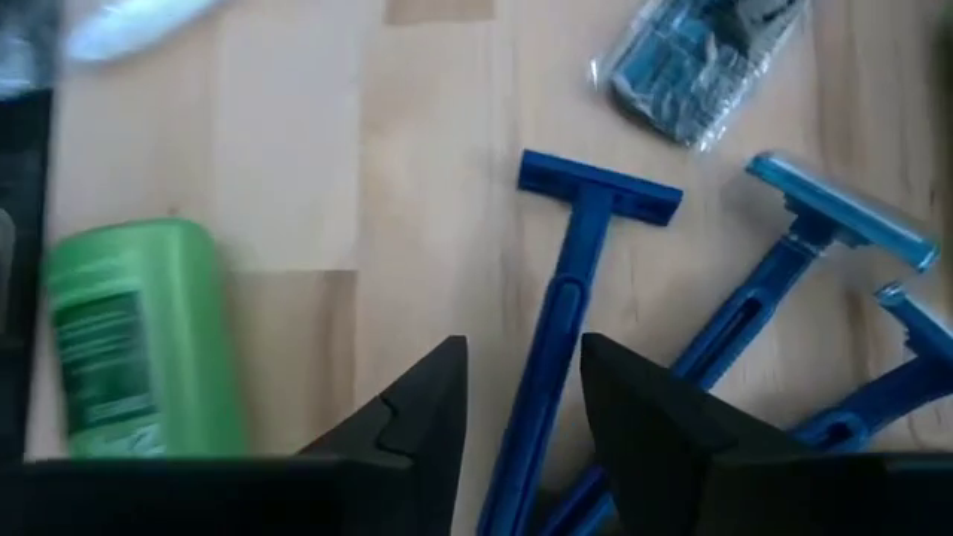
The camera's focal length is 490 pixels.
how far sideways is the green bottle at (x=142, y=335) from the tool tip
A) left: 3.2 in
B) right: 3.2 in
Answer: A) left: 3.2 in
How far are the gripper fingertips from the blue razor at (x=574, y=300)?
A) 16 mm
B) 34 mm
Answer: A) 16 mm
